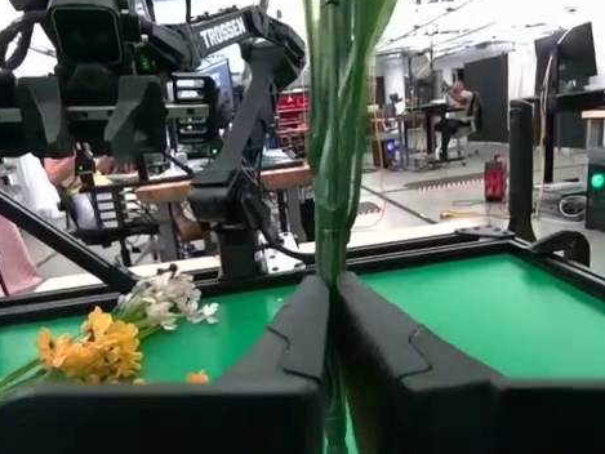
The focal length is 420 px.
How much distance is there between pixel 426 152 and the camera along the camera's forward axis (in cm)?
513.9

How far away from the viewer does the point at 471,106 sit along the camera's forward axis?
4.748 metres

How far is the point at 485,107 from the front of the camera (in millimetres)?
4675

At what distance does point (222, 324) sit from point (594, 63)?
13.000ft

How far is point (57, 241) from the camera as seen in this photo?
508 millimetres

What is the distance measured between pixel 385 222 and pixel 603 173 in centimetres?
157.3

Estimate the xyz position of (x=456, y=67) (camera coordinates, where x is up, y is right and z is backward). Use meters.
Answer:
(1.790, 1.721, -4.764)

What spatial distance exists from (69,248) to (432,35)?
16.737 ft

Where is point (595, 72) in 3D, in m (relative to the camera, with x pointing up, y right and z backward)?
(1.206, 2.287, -3.354)

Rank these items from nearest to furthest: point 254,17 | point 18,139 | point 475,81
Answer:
point 18,139 → point 254,17 → point 475,81

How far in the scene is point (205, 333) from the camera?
0.449 metres

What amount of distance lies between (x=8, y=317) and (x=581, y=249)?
2.393 ft

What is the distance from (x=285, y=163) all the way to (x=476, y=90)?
3567 mm

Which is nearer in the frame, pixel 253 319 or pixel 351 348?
pixel 351 348

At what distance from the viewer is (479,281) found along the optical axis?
50.7cm

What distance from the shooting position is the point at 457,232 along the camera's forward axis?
64.5 cm

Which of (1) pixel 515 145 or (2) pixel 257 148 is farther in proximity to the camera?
(1) pixel 515 145

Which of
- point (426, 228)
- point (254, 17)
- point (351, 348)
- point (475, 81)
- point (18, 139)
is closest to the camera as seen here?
point (351, 348)

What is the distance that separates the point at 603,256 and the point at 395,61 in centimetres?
328.2

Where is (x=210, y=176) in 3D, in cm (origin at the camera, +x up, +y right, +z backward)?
(6.4, -11.5, -52.1)

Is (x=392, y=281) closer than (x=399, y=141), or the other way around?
(x=392, y=281)

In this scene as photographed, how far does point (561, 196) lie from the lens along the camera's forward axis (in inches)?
136.29

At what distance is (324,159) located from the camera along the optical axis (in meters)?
0.105
